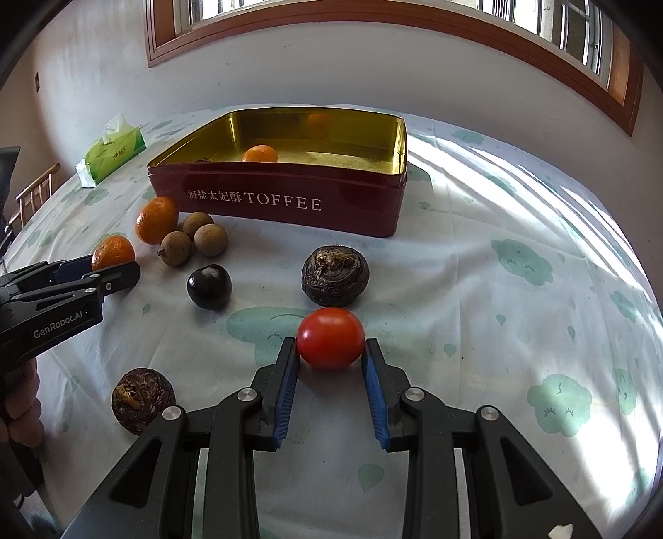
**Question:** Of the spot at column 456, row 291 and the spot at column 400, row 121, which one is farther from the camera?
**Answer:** The spot at column 400, row 121 is farther.

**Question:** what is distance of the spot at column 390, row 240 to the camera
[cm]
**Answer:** Around 18 centimeters.

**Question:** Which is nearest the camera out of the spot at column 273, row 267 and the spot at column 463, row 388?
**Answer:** It's the spot at column 463, row 388.

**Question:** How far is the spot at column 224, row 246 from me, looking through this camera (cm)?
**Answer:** Approximately 17 centimeters.

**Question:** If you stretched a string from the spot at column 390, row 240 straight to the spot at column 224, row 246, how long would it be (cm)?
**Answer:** It's about 12 centimeters.

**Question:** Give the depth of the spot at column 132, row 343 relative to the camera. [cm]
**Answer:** That's 12 centimeters.

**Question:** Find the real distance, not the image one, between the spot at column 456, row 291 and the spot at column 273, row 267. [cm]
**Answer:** About 12 centimeters, straight-line.

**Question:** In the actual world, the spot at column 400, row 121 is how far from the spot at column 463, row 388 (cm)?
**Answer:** Looks like 28 centimeters.

